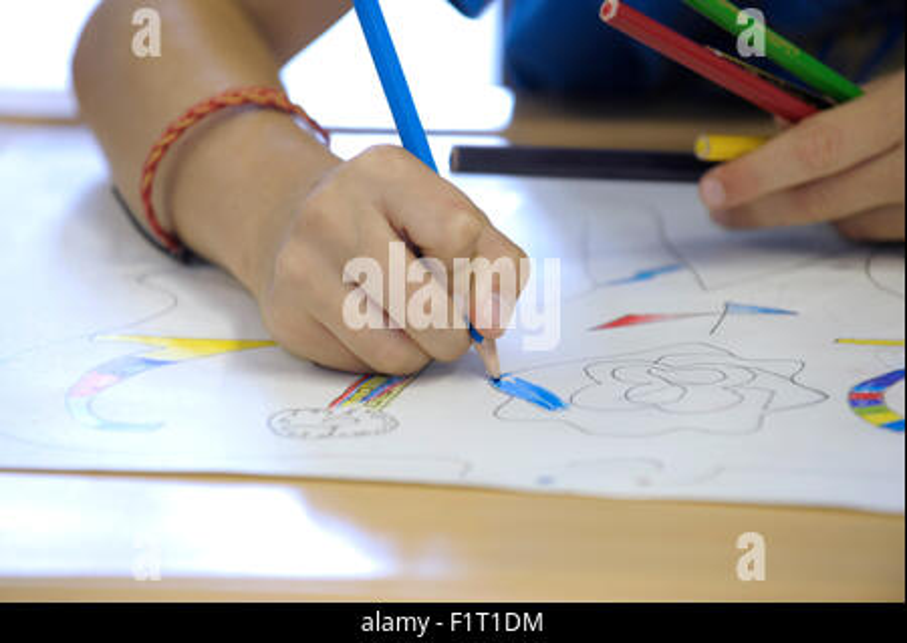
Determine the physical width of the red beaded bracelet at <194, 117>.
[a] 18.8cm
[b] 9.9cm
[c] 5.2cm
c
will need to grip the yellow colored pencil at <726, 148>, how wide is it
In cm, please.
0.8cm.
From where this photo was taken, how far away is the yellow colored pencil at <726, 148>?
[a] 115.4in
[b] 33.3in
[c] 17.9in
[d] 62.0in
c
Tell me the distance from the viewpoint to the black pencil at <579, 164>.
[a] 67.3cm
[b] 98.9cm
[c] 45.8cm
c
